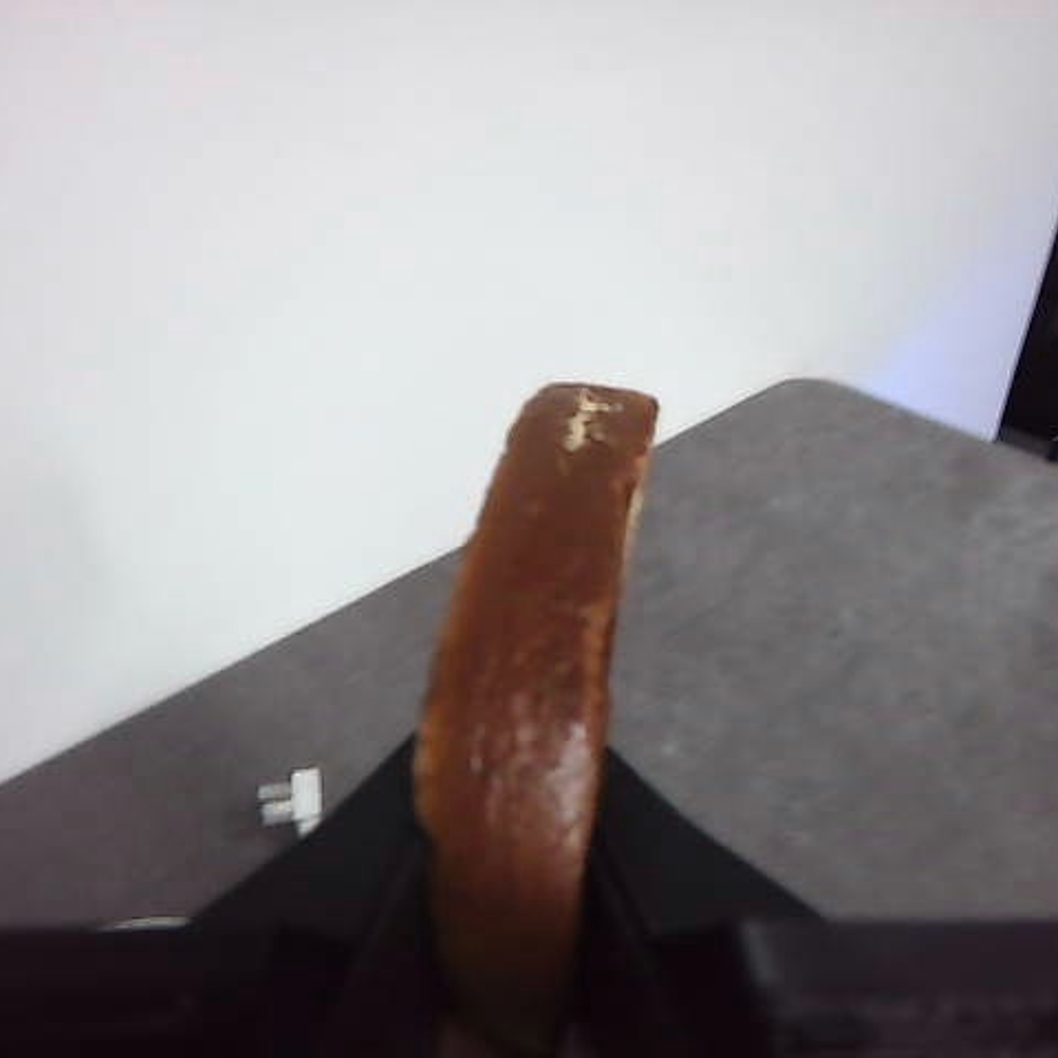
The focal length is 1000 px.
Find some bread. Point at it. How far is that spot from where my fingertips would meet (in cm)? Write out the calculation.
Where the fingertips would meet: pixel (500, 732), depth ≈ 13.3 cm
Bread: pixel (512, 737), depth ≈ 8.4 cm
Ahead = object depth - fingertip depth = 8.4 - 13.3 = -4.9 cm
Right of the fingertips ≈ 0.1 cm
Down from the fingertips ≈ -1.0 cm
Total distance = √(ahead² + right² + down²) = √((-4.9)² + 0.1² + (-1.0)²) = 5.0 cm
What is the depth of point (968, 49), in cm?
112.6
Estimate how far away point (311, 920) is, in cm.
7.9
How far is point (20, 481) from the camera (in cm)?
58.9
